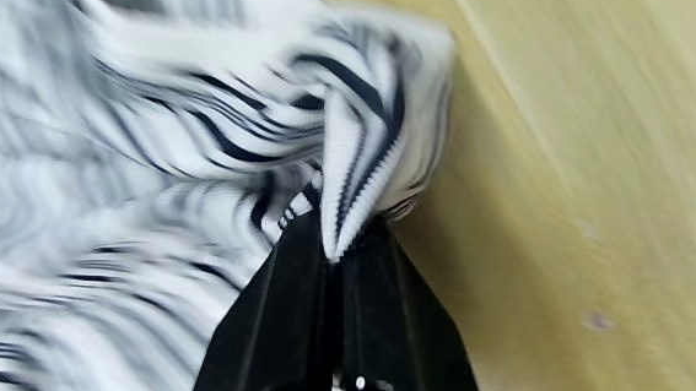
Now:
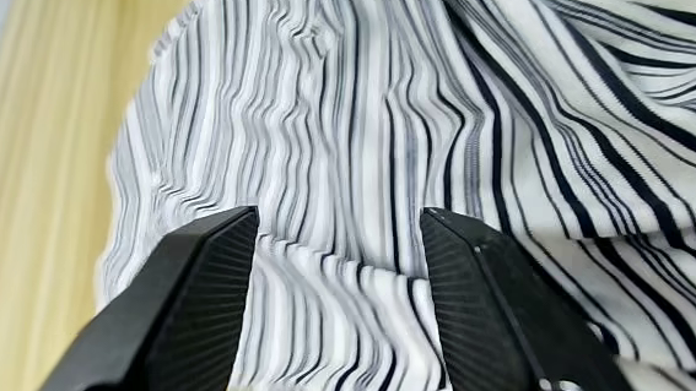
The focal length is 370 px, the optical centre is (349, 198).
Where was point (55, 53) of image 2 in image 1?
out of view
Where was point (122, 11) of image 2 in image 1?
out of view
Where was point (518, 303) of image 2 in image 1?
on the gripper
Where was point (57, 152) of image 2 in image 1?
out of view
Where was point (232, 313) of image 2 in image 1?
on the gripper
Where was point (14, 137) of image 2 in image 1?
out of view
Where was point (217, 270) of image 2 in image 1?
on the gripper
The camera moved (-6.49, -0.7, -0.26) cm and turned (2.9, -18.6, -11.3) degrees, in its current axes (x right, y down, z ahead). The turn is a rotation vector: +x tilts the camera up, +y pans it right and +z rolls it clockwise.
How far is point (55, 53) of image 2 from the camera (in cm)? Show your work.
In image 1: out of view, so can't triangulate
Depth ≈ 56.0 cm
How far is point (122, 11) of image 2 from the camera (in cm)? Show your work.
In image 1: out of view, so can't triangulate
Depth ≈ 44.1 cm
